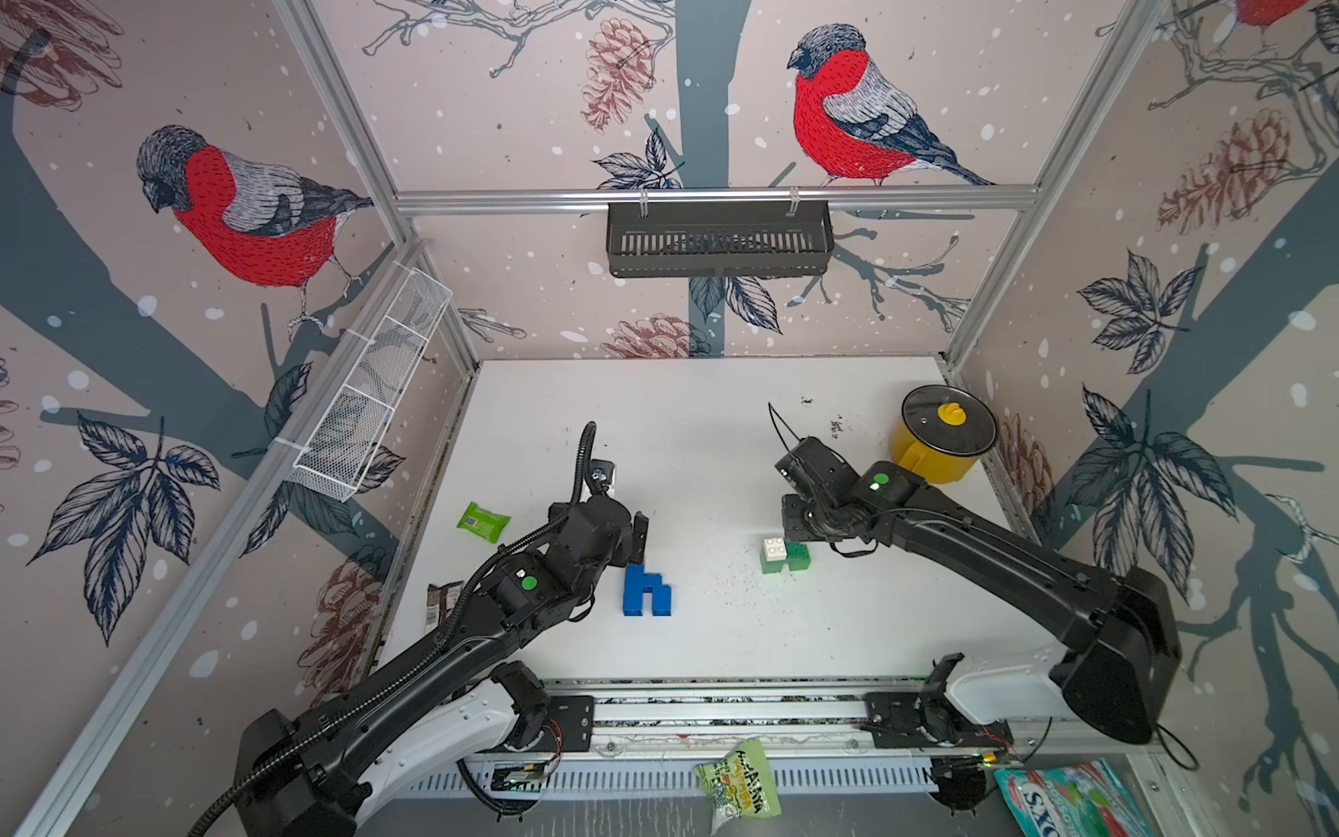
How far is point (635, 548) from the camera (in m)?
0.715
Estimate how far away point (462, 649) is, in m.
0.479
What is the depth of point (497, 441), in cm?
108.3
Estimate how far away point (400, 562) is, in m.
0.971
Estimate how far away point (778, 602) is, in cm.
86.5
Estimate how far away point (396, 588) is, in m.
0.937
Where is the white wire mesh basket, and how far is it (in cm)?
(336, 460), 73.1 cm
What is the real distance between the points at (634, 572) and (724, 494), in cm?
23.7
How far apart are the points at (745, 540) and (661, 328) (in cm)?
53.6
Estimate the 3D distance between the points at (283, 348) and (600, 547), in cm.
56.0
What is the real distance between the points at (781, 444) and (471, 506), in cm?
65.2
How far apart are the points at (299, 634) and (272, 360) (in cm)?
39.8
